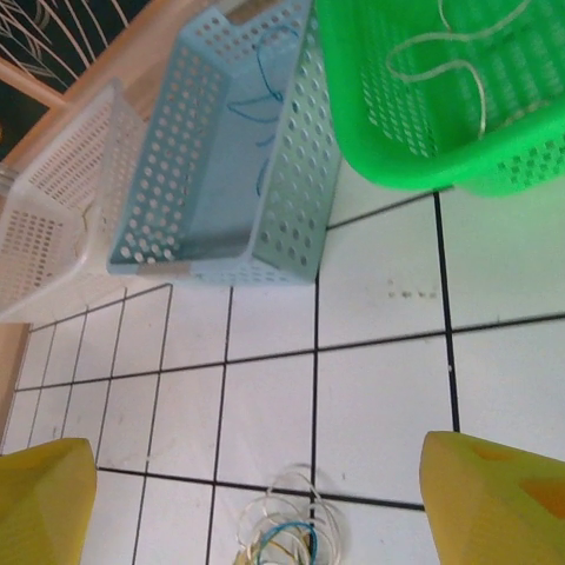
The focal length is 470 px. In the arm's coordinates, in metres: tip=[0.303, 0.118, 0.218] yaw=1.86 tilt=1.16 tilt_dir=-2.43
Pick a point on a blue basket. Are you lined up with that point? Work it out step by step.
Blue basket: at (227, 206)
Going straight down, the gripper lands at: (549, 511)
Gap right in the image ≈ -0.205 m
Gap up in the image ≈ 0.299 m
Image right, in the arm's axes = (cos(yaw), sin(yaw)) = (cos(1.86), sin(1.86)) = (-0.285, 0.958)
Image up, in the arm's axes = (-sin(yaw), cos(yaw)) = (-0.958, -0.285)
Move = gap right · image right + gap up · image up = -0.205 · (-0.285, 0.958) + 0.299 · (-0.958, -0.285) = (-0.228, -0.282) m
Goal = tip + move = (0.303, 0.118) + (-0.228, -0.282) = (0.075, -0.164) m
Distance to move = √((-0.228)² + (-0.282)²) = 0.363 m
Lined up (within 0.02 m)? 0.363 ≥ 0.02, so no
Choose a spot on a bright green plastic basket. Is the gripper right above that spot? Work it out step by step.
Bright green plastic basket: at (407, 135)
Going straight down, the gripper lands at: (549, 511)
Gap right in the image ≈ 0.001 m
Gap up in the image ≈ 0.207 m
Image right, in the arm's axes = (cos(yaw), sin(yaw)) = (cos(1.86), sin(1.86)) = (-0.285, 0.958)
Image up, in the arm's axes = (-sin(yaw), cos(yaw)) = (-0.958, -0.285)
Move = gap right · image right + gap up · image up = 0.001 · (-0.285, 0.958) + 0.207 · (-0.958, -0.285) = (-0.199, -0.058) m
Goal = tip + move = (0.303, 0.118) + (-0.199, -0.058) = (0.104, 0.060) m
Distance to move = √((-0.199)² + (-0.058)²) = 0.207 m
Lined up (within 0.02 m)? 0.207 ≥ 0.02, so no
